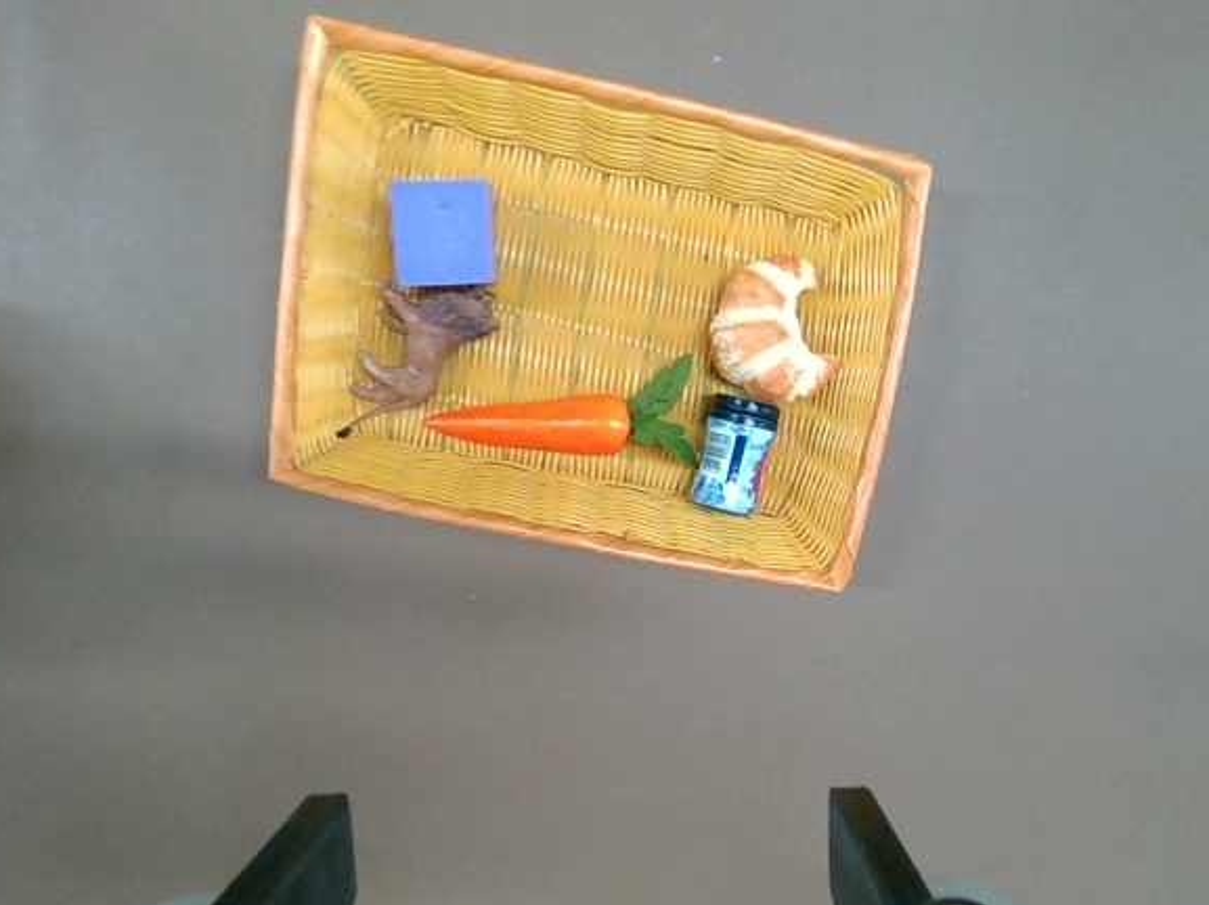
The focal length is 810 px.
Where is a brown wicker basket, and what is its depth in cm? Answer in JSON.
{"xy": [635, 197], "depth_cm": 56.0}
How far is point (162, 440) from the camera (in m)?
0.566
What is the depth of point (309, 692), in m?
0.599
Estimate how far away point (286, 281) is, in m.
0.489
